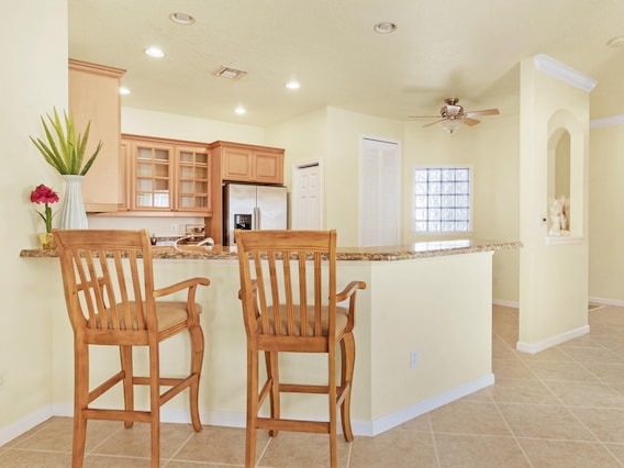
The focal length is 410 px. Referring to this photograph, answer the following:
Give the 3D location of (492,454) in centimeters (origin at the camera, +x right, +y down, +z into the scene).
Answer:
(92, 113, 206)

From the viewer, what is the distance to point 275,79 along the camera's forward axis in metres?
4.25

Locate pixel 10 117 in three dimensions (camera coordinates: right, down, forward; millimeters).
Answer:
(-1671, -650, 2337)

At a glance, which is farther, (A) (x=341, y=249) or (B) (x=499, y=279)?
(B) (x=499, y=279)

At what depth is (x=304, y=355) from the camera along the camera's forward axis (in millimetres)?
2351

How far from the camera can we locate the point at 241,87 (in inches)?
177

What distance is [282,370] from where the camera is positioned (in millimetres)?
2368

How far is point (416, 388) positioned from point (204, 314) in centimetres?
136

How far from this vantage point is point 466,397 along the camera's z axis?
274 cm

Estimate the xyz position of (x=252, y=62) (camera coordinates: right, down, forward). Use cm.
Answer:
(-55, -159, 380)

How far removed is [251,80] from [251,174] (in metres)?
1.52

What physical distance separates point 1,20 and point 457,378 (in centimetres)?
345

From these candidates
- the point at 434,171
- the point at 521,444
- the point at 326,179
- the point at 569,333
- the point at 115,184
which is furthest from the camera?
the point at 434,171

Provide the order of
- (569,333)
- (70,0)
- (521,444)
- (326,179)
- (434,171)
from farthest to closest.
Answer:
(434,171), (326,179), (569,333), (70,0), (521,444)

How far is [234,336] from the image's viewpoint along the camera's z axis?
241cm

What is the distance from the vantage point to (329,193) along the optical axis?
5.19 meters

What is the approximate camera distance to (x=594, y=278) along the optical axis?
578 centimetres

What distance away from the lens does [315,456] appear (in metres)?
2.07

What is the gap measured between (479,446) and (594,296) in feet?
16.1

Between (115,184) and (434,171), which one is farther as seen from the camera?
(434,171)

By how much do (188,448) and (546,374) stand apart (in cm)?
267

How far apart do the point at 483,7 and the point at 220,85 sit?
8.93 ft
